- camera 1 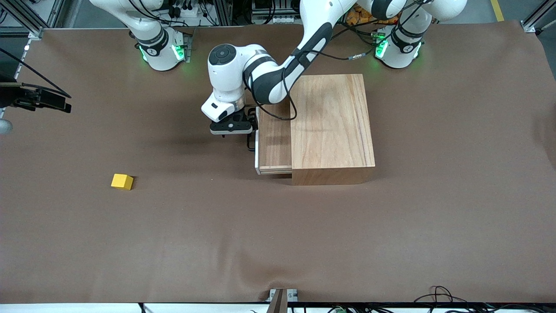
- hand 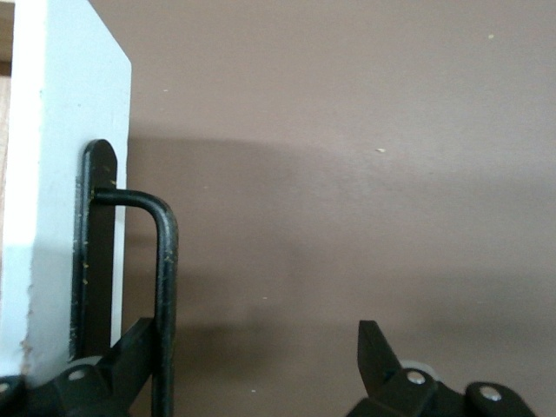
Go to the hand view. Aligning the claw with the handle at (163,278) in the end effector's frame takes 0.037m to the left and 0.038m up.
